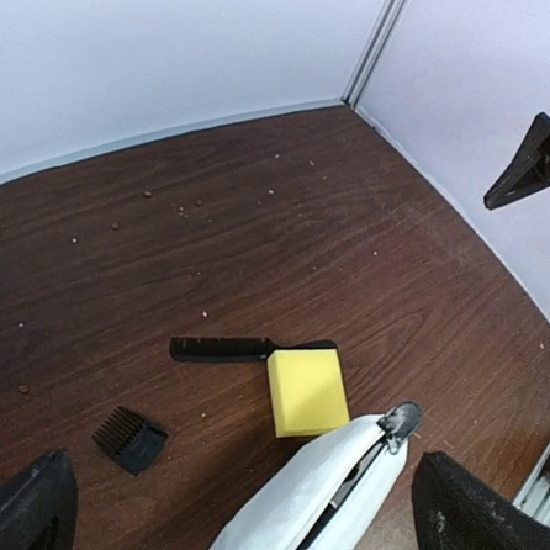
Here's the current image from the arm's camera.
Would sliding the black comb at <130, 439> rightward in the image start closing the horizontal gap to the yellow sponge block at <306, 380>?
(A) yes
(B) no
(A) yes
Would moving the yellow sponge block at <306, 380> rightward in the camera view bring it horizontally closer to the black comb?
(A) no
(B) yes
(A) no
